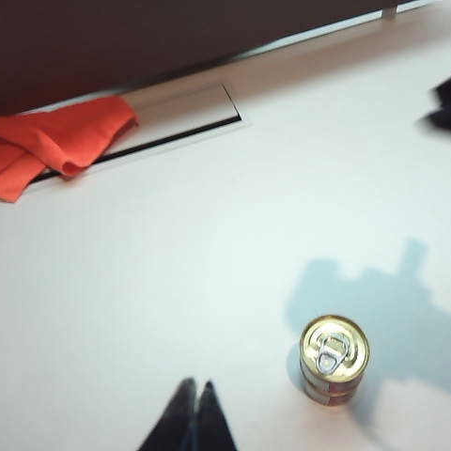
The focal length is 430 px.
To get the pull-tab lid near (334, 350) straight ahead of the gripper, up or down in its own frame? down
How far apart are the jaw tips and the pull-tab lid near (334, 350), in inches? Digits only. 10.4
